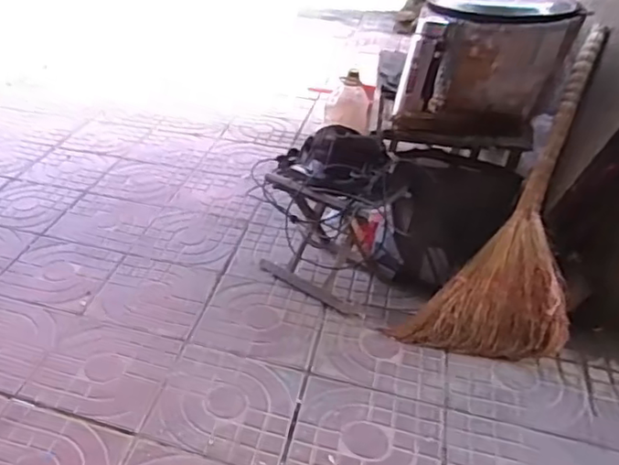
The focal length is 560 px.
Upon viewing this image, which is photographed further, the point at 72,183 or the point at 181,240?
the point at 72,183

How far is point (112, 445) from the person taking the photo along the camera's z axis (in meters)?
1.046

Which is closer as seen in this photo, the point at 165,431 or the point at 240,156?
the point at 165,431

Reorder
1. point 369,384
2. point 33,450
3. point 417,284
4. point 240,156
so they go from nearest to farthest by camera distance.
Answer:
point 33,450 < point 369,384 < point 417,284 < point 240,156

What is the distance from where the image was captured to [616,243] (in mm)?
1530

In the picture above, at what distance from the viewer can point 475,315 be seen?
4.887 feet

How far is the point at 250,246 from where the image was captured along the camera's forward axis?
5.681 feet

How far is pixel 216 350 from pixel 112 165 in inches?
42.40

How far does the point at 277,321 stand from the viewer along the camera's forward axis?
146.4cm

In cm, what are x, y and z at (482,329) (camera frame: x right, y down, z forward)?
(40.5, 24.8, 148.2)

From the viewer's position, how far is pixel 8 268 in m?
1.461

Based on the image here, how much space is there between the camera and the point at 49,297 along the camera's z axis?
4.534 feet

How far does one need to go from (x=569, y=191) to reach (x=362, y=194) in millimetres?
505

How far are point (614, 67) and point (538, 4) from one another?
0.769 feet

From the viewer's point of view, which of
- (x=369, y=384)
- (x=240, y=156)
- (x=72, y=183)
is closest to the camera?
(x=369, y=384)

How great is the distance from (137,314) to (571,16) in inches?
47.71

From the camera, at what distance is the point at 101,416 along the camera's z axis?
109.9cm

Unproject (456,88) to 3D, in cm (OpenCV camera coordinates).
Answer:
(33.2, -33.7, 153.8)

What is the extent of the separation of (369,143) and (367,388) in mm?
584

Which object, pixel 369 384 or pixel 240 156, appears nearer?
pixel 369 384

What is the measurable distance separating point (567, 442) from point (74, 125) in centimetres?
206.5

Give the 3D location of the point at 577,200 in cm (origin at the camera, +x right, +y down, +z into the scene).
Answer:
(61.1, -6.1, 153.7)

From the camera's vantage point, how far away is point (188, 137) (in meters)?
2.359
